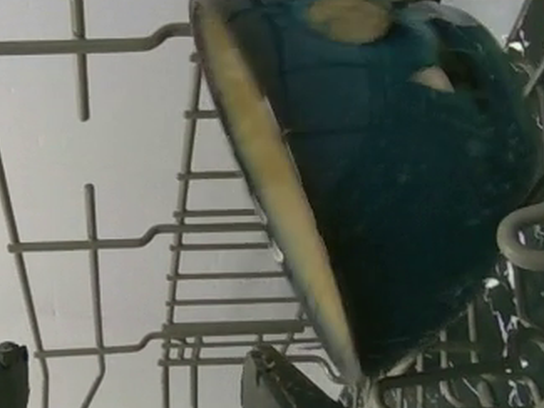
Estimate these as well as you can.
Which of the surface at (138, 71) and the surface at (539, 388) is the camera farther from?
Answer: the surface at (138, 71)
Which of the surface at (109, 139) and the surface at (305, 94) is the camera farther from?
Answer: the surface at (109, 139)
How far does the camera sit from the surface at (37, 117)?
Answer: 16.2 inches
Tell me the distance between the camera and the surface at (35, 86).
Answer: 15.6 inches
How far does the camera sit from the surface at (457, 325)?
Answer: 16.2 inches
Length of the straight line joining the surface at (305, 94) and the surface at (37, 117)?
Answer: 11.2 inches
